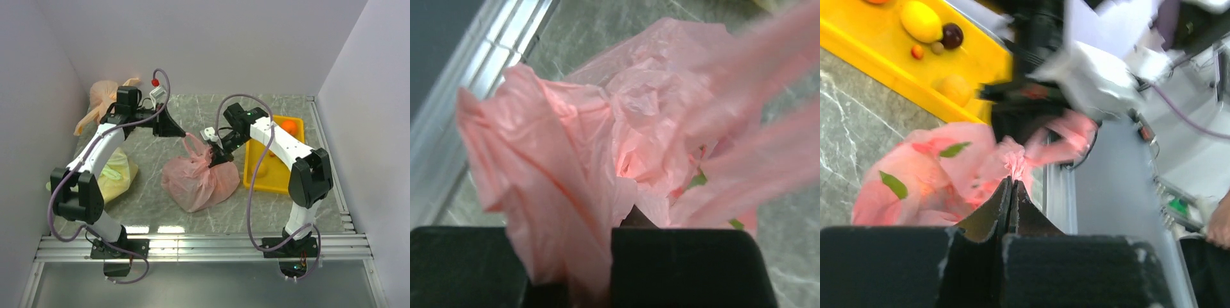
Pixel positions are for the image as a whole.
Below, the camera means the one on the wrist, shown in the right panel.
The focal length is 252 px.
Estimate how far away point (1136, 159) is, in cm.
90.1
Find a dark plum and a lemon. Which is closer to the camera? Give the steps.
Dark plum: at (952, 35), depth ≈ 52.8 cm
Lemon: at (922, 20), depth ≈ 47.6 cm
Comparison: 47.6 < 52.8
Answer: lemon
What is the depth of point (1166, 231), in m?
0.810
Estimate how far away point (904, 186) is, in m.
0.283
